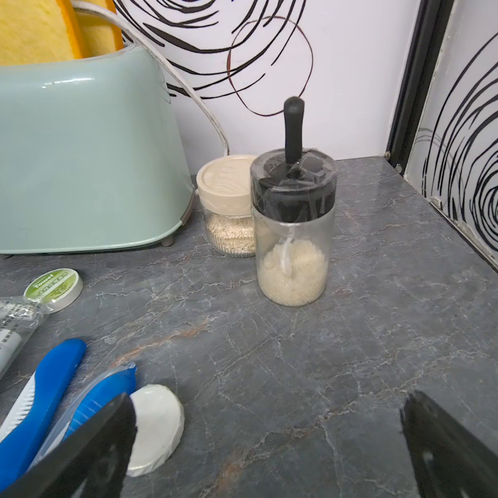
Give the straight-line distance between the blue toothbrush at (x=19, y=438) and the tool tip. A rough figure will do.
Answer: approximately 7 in
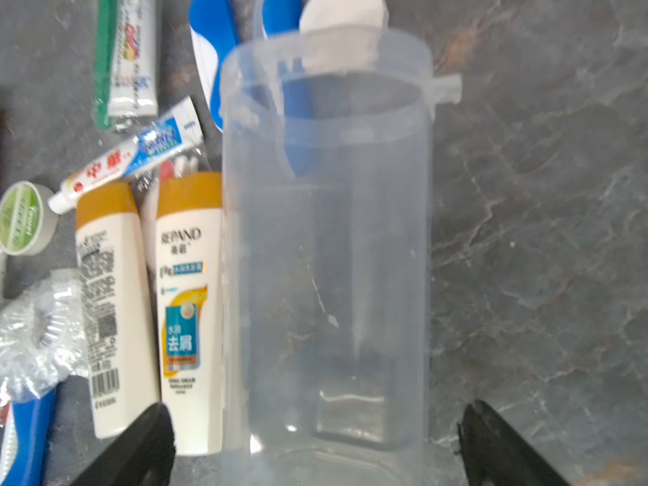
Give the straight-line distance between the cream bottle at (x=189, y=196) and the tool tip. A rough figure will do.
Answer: approximately 5 in
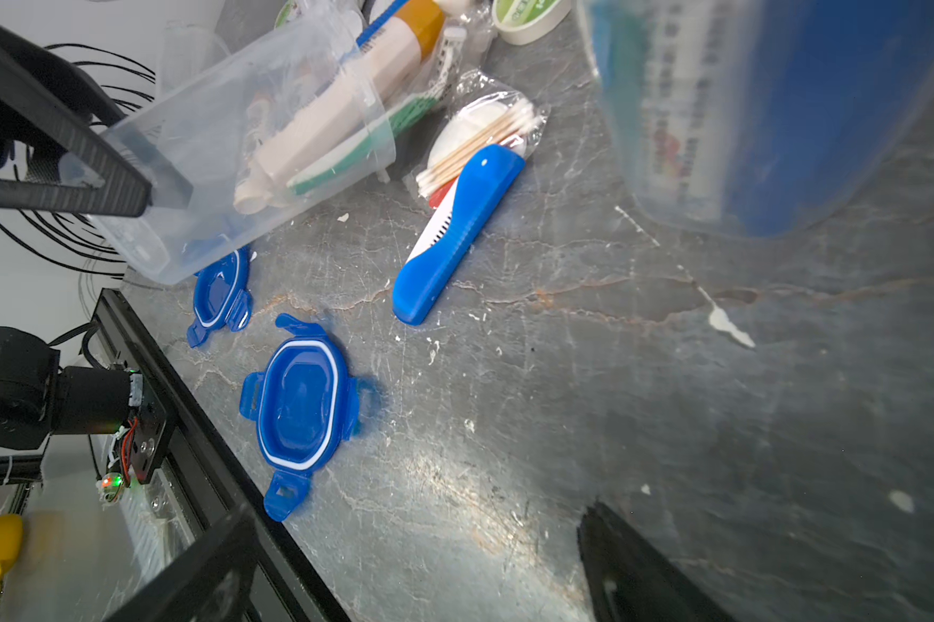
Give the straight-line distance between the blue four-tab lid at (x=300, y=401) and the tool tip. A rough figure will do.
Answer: approximately 7 in
